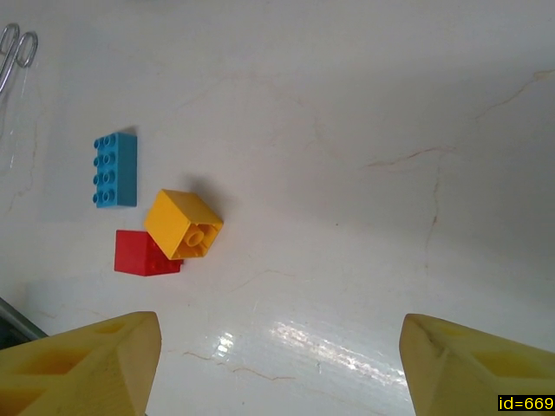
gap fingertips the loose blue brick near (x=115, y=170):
9.6 in
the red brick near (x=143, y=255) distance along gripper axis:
5.0 in
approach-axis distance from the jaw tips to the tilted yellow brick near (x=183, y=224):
4.7 in
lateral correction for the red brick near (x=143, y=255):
3.7 in to the left
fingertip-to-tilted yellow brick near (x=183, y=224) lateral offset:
2.4 in to the left
